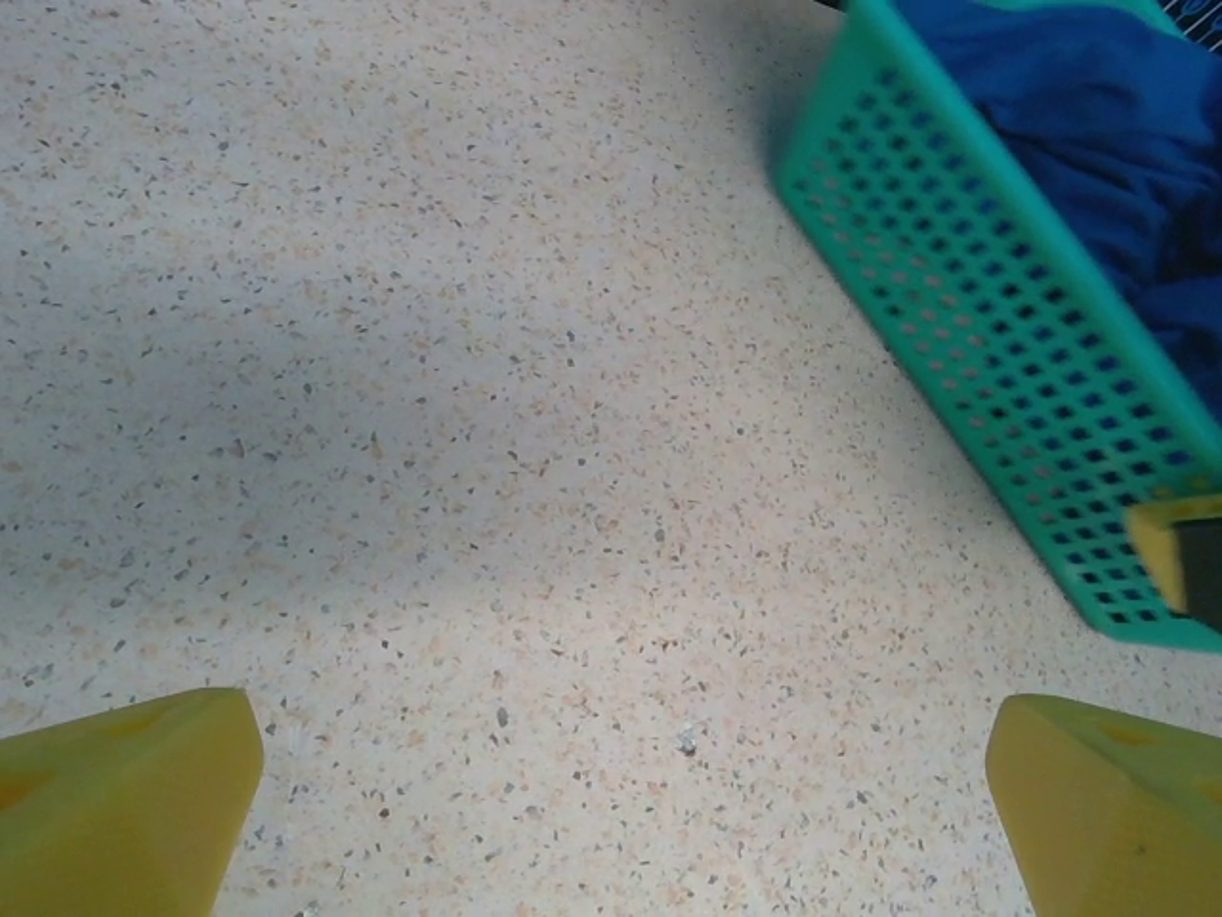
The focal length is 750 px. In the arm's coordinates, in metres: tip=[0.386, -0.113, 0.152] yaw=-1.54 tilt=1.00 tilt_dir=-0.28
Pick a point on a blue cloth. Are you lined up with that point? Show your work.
Blue cloth: pixel (1104, 104)
Going straight down, the gripper lands at: (407, 777)
Gap right in the picture ≈ 0.250 m
Gap up in the picture ≈ 0.278 m
Picture right, in the arm's axes = (cos(yaw), sin(yaw)) = (cos(-1.54), sin(-1.54)) = (0.031, -1.000)
Picture up, in the arm's axes = (-sin(yaw), cos(yaw)) = (1.000, 0.031)
Move = gap right × picture right + gap up × picture up = 0.250 × (0.031, -1.000) + 0.278 × (1.000, 0.031) = (0.286, -0.241) m
Target = tip + move = (0.386, -0.113) + (0.286, -0.241) = (0.672, -0.354) m
Distance to move = √(0.286² + (-0.241)²) = 0.374 m
Lined up (within 0.02 m)? 0.374 ≥ 0.02, so no
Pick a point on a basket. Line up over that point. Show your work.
Basket: pixel (1066, 405)
Going straight down, the gripper lands at: (407, 777)
Gap right in the picture ≈ 0.236 m
Gap up in the picture ≈ 0.144 m
Picture right, in the arm's axes = (cos(yaw), sin(yaw)) = (cos(-1.54), sin(-1.54)) = (0.031, -1.000)
Picture up, in the arm's axes = (-sin(yaw), cos(yaw)) = (1.000, 0.031)
Move = gap right × picture right + gap up × picture up = 0.236 × (0.031, -1.000) + 0.144 × (1.000, 0.031) = (0.151, -0.232) m
Target = tip + move = (0.386, -0.113) + (0.151, -0.232) = (0.537, -0.345) m
Distance to move = √(0.151² + (-0.232)²) = 0.277 m
Lined up to begin with (within 0.02 m)? 0.277 ≥ 0.02, so no
